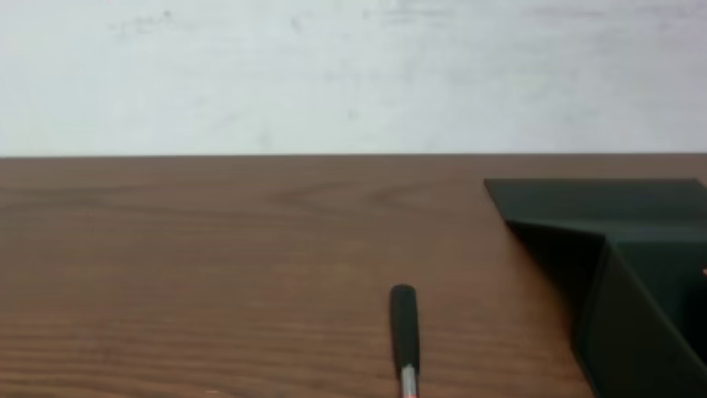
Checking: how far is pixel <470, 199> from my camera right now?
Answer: approximately 533 millimetres
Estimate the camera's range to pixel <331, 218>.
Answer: approximately 498 millimetres
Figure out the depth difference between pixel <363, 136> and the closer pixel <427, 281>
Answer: approximately 179 millimetres
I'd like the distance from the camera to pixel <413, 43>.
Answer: approximately 557 millimetres
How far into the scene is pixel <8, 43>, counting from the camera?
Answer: approximately 546 millimetres
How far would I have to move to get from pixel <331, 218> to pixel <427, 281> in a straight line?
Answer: approximately 114 millimetres
